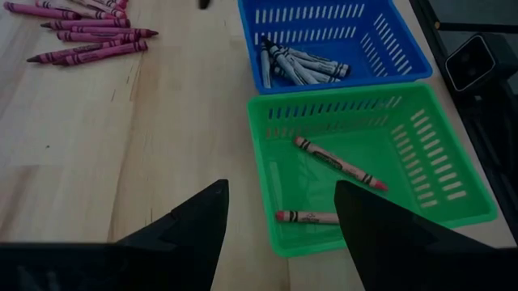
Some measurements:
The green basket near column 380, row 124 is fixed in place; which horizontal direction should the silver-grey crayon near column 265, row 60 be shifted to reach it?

Right

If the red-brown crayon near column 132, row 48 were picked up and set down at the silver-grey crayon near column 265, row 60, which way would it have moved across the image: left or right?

Right

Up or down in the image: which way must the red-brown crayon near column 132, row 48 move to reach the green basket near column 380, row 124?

Down

